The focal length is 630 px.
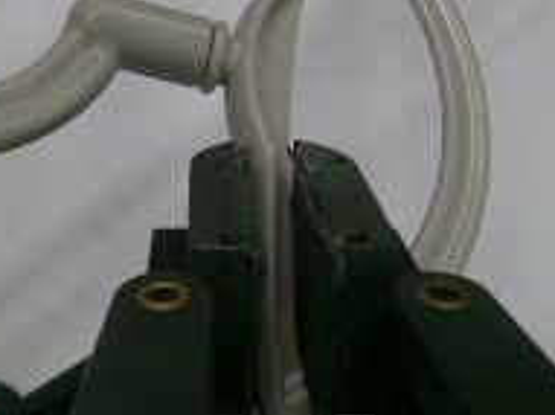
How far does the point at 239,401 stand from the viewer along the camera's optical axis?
0.081 m

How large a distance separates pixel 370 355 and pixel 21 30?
219 millimetres

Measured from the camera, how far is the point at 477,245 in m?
0.229

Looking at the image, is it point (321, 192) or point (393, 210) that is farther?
point (393, 210)

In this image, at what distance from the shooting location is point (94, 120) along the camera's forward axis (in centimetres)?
23.0

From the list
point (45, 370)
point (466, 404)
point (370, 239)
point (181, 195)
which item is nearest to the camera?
point (466, 404)

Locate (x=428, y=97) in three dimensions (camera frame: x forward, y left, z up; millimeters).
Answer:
(252, -58, 44)

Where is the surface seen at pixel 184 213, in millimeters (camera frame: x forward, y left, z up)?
(220, 33, -2)

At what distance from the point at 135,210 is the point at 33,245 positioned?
0.036 metres

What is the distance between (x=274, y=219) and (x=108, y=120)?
0.155 meters

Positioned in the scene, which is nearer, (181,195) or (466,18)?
(181,195)

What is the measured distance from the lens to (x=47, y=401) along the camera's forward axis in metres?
0.065

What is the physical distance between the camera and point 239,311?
3.10 inches

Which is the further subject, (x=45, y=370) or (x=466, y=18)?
(x=466, y=18)

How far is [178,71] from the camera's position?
9.4 cm

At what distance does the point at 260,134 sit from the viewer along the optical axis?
9.6 centimetres

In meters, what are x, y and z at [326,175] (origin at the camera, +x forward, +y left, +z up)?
(0.092, -0.007, 0.005)

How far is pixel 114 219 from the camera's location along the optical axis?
0.708ft

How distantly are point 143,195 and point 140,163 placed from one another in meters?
0.013

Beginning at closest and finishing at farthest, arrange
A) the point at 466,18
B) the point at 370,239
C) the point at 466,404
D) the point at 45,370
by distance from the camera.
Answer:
the point at 466,404 < the point at 370,239 < the point at 45,370 < the point at 466,18

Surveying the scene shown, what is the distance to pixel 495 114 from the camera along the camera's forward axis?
25.3 centimetres

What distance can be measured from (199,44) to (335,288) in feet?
0.136

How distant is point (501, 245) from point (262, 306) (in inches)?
6.38
